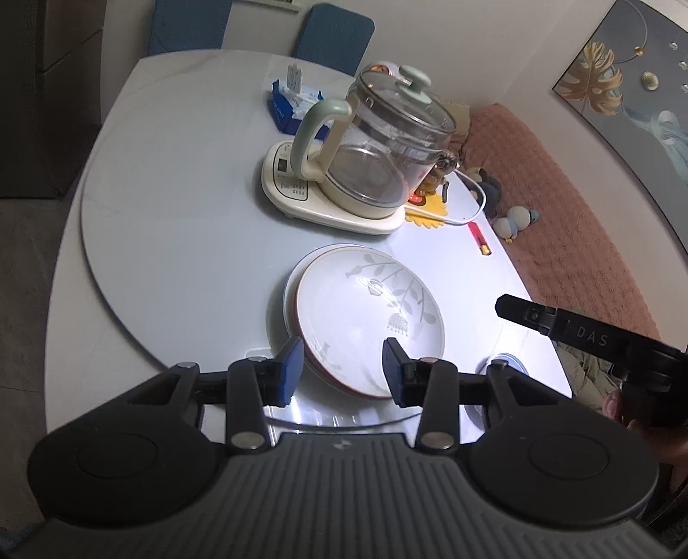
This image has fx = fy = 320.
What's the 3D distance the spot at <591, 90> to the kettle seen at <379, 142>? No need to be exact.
191 centimetres.
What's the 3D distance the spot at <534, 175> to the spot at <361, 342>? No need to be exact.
170 centimetres.
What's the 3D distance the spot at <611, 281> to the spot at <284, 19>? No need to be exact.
204 centimetres.
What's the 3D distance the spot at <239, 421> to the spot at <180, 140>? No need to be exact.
54 centimetres.
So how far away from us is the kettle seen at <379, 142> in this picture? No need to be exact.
36 centimetres.
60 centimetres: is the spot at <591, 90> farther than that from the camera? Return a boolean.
True
